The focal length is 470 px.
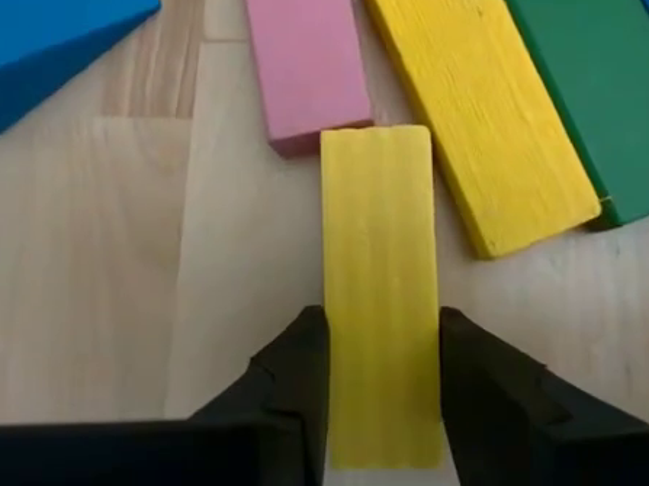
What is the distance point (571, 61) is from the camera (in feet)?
0.314

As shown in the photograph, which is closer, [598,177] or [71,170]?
[598,177]

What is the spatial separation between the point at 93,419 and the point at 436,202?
0.106 metres

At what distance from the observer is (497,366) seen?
7.4 cm

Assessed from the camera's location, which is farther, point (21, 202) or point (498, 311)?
point (21, 202)

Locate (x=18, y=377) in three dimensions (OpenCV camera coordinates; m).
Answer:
(-0.084, 0.037, 0.132)

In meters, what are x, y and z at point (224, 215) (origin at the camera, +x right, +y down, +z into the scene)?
(-0.026, -0.007, 0.123)

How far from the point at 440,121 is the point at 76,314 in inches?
4.20

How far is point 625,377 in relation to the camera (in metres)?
0.102

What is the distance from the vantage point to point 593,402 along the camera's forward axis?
0.205 ft

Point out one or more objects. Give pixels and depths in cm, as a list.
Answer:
- green block (606, 89): 9.4 cm
- longer yellow block (478, 105): 9.9 cm
- pink block (302, 54): 10.7 cm

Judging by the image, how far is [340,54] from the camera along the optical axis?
0.106m

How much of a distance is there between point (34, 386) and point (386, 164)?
11.2 centimetres

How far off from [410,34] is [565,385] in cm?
7.7

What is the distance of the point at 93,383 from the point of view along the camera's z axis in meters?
0.128

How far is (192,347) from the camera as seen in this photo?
0.122 metres

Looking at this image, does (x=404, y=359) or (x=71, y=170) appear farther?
(x=71, y=170)

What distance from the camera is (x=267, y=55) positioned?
10.9cm
